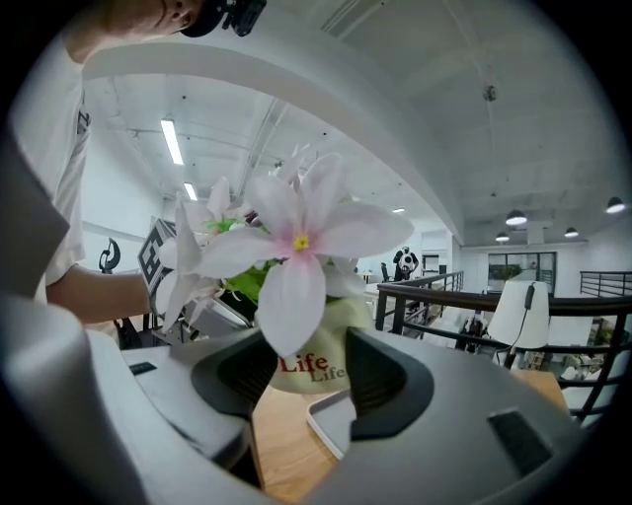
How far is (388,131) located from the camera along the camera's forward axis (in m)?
0.940

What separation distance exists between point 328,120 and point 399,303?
135.1 cm

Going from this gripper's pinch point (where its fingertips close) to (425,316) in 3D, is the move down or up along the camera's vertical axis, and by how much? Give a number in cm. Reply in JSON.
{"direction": "down", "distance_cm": 81.1}

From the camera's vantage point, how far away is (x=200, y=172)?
3.226m

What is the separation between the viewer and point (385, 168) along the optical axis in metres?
3.203

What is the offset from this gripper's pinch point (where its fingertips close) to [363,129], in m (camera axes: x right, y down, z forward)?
(0.376, -0.963, 0.787)

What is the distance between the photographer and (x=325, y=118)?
0.833 m

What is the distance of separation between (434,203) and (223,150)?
4.212 meters

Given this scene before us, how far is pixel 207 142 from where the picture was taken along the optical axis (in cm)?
226.8

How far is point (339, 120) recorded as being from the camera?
2.761ft

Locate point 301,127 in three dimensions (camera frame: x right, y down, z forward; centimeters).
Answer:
(-22.9, -223.4, 221.4)

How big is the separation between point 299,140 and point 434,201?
2.653m

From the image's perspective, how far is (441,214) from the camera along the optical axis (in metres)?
2.250

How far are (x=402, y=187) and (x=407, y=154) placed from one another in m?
3.556

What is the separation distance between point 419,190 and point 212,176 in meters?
4.881

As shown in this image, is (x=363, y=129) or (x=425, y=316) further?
(x=425, y=316)

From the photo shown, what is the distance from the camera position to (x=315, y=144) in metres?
2.649

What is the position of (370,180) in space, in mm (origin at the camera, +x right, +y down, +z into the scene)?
(1592, -2026, 3813)

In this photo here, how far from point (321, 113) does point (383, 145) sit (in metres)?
0.580

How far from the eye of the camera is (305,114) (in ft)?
6.334

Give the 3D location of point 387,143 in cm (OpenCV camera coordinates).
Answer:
(60.0, -88.9, 98.9)
